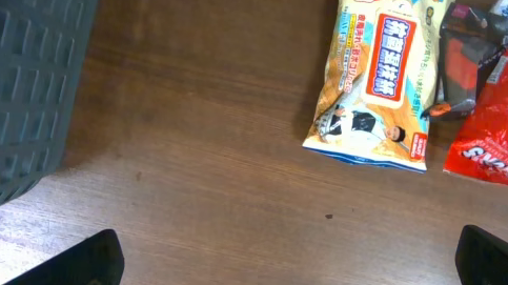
If objects are stored in an array ordered by image column, with index 0 at the left, which gets index 0: the yellow pack or the dark small packet at (479, 34)?
Answer: the yellow pack
Scanning this photo from top to bottom, which of the yellow pack or the dark small packet at (479, 34) do you reach last?
Answer: the yellow pack
Reading the image from its right edge, does the dark small packet at (479, 34) come later than the yellow pack?
Answer: no
